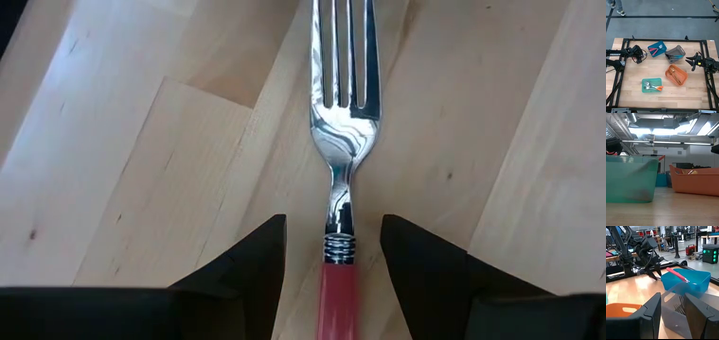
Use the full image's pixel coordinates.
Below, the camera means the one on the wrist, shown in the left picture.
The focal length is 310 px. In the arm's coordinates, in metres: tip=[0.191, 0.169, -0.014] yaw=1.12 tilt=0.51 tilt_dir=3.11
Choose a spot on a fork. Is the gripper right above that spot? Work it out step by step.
Fork: at (345, 142)
Where the gripper would land: (334, 225)
Error right in the image ~ 0.006 m
Error up in the image ~ 0.027 m
Image right, in the arm's axes = (cos(yaw), sin(yaw)) = (cos(1.12), sin(1.12)) = (0.436, 0.900)
Image up, in the arm's axes = (-sin(yaw), cos(yaw)) = (-0.900, 0.436)
Move = error right * image right + error up * image up = 0.006 * (0.436, 0.900) + 0.027 * (-0.900, 0.436) = (-0.022, 0.017) m
Goal = tip + move = (0.191, 0.169) + (-0.022, 0.017) = (0.169, 0.186) m
Length of the move = sqrt((-0.022)**2 + 0.017**2) = 0.028 m
Lined up (within 0.02 m)? 0.028 >= 0.02, so no
